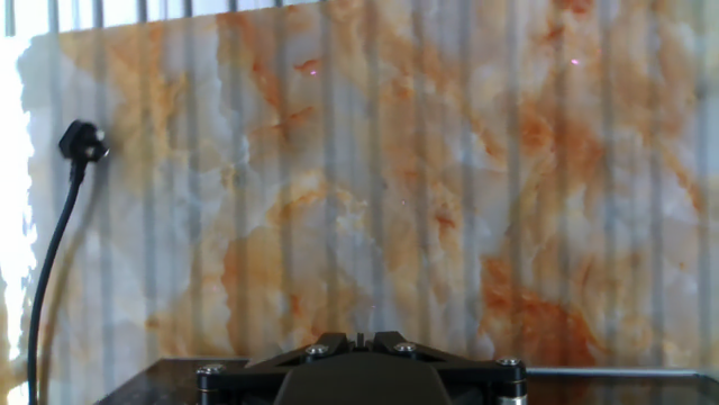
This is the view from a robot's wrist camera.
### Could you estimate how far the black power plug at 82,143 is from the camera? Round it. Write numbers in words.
forty-three centimetres

